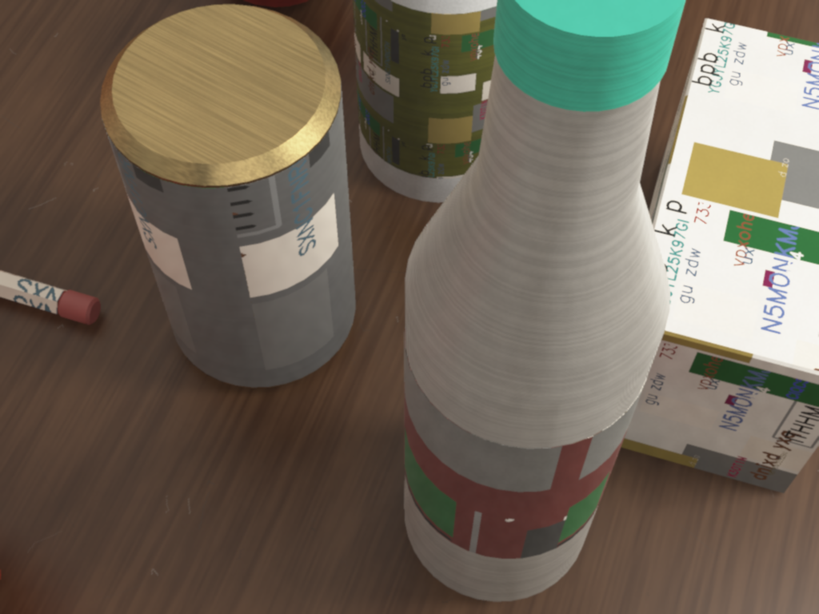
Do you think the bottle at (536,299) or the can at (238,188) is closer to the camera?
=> the bottle
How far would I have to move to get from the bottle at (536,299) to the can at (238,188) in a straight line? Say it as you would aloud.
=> one hundred six millimetres
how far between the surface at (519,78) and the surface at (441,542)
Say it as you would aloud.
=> one hundred eighty-three millimetres
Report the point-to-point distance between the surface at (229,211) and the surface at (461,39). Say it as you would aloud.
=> one hundred seven millimetres
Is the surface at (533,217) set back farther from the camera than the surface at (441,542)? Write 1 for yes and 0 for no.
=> 0
